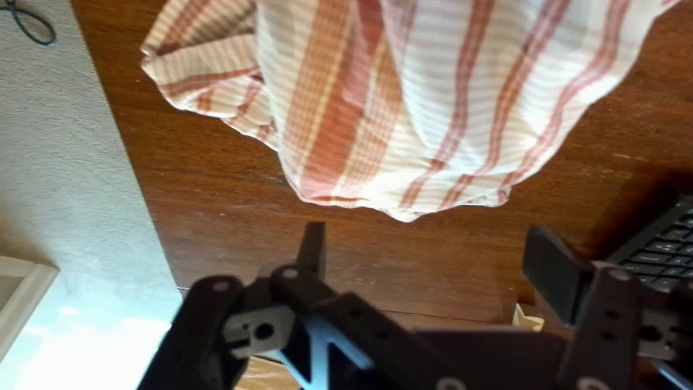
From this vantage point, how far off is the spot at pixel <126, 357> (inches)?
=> It's 107.7 in away.
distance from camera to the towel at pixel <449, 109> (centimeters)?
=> Its depth is about 20.0 cm.
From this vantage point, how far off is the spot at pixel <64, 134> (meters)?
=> 1.293 m.
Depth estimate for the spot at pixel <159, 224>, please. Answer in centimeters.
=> I'd estimate 39.3 cm.
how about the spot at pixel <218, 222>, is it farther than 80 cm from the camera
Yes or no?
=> no
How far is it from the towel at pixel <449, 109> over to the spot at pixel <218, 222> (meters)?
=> 0.266 m or so.
